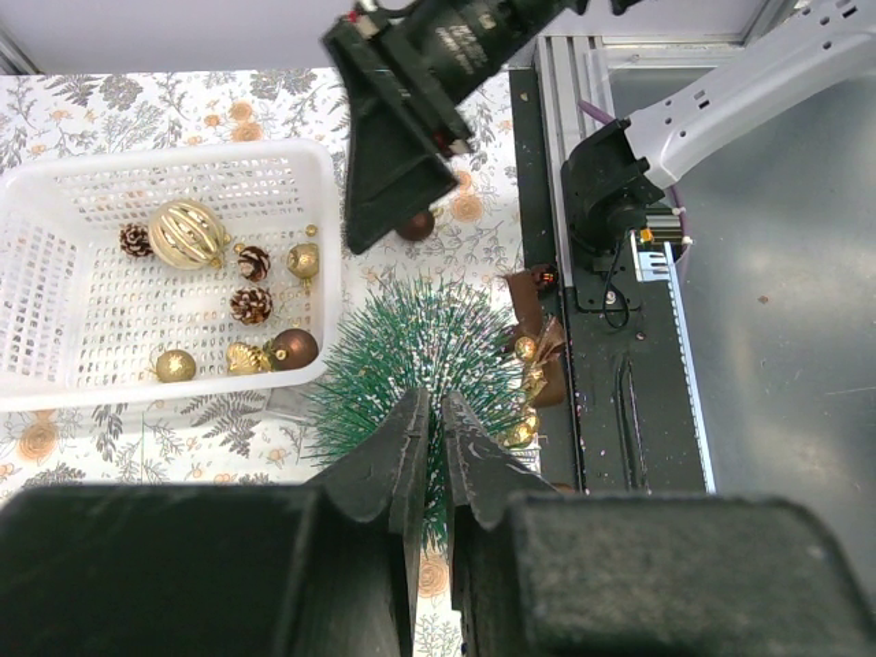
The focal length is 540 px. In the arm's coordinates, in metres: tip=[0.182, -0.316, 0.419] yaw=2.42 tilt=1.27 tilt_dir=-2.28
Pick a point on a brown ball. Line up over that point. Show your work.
Brown ball: at (293, 349)
Spot straight below the gripper: (445, 514)
Offset right in the image ~ -0.153 m
Offset up in the image ~ 0.151 m
Image right, in the arm's axes = (cos(yaw), sin(yaw)) = (cos(2.42), sin(2.42)) = (-0.751, 0.661)
Image up, in the arm's axes = (-sin(yaw), cos(yaw)) = (-0.661, -0.751)
Move = offset right * image right + offset up * image up = -0.153 * (-0.751, 0.661) + 0.151 * (-0.661, -0.751) = (0.015, -0.215) m
New position = tip + move = (0.182, -0.316) + (0.015, -0.215) = (0.197, -0.531) m
Distance to move = sqrt(0.015**2 + (-0.215)**2) = 0.216 m
Lined up before the move (within 0.02 m)? 0.216 >= 0.02, so no
